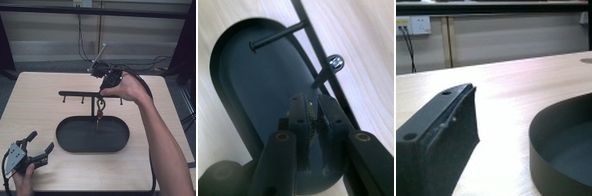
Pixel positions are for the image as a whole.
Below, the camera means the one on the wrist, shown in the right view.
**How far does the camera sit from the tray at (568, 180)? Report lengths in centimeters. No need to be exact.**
16 centimeters

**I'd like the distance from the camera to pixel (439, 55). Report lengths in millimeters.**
1456 millimeters

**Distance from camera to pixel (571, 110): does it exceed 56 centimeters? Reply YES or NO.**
NO

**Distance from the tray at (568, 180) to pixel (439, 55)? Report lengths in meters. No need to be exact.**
1.36 meters

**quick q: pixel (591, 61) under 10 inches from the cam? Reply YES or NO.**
NO

